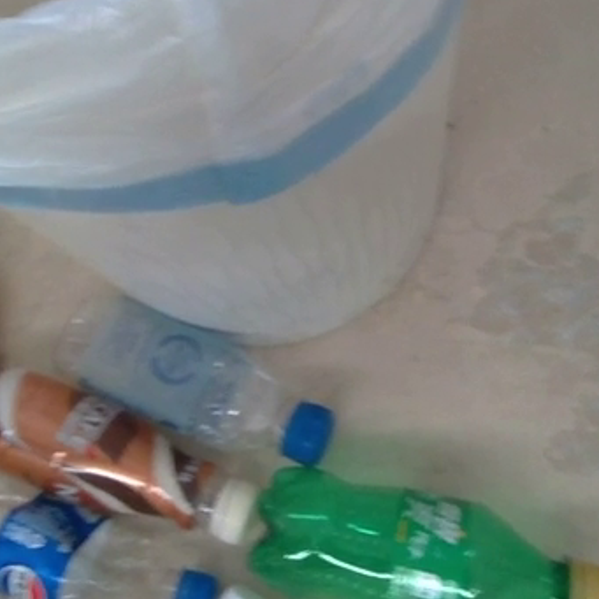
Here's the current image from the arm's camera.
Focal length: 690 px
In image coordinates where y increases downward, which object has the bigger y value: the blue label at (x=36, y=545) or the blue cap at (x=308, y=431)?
the blue label

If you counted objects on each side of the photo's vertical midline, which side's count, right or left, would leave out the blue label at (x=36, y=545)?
right

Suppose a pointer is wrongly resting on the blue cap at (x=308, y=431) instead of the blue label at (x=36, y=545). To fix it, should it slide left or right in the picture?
left

